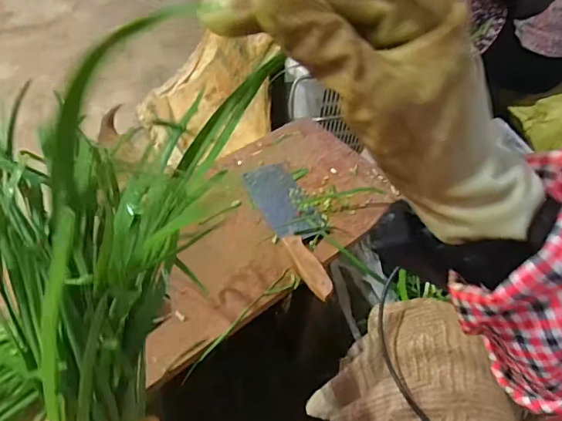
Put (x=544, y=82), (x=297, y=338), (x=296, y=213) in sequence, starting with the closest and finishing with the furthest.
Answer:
(x=296, y=213) → (x=297, y=338) → (x=544, y=82)

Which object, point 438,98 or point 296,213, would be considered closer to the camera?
point 438,98

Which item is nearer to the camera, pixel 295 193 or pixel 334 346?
pixel 295 193

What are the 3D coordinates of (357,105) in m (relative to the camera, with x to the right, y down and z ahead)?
(0.030, -0.041, 0.183)

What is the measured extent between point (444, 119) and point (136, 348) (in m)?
0.269

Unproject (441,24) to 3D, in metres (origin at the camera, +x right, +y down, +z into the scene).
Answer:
(0.061, -0.071, 0.179)

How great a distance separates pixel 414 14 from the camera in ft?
0.586

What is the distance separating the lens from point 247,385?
0.909 m

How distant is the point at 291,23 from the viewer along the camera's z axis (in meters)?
0.175

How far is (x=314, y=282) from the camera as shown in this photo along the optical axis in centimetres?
64.7

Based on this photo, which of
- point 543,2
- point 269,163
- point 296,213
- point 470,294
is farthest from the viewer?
point 543,2

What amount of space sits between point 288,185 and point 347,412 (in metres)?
0.378

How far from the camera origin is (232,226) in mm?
733

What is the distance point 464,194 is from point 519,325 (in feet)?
0.287

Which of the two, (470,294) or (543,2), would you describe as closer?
(470,294)

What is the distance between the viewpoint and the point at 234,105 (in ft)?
1.209

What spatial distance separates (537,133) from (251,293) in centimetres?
127.4

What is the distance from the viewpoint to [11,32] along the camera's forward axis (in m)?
1.848

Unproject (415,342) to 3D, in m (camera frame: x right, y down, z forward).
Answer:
(0.140, 0.138, 0.489)

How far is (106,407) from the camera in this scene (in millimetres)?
315

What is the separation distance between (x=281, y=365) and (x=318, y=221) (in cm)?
34.9

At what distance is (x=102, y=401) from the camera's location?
31.3 cm

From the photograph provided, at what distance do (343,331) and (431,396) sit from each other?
45.4cm
